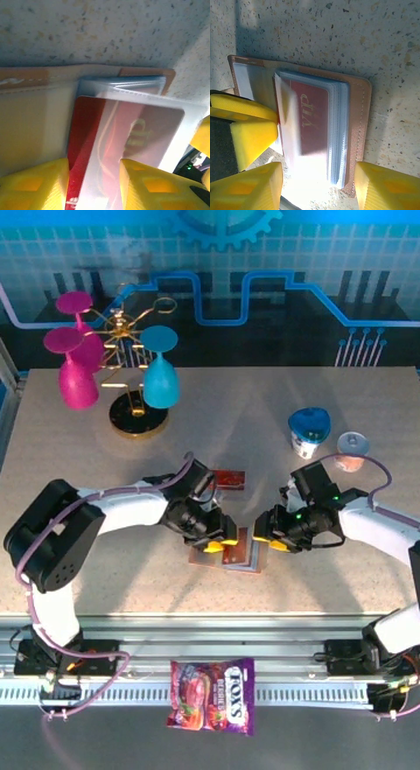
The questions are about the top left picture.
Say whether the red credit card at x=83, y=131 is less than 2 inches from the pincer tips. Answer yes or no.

Yes.

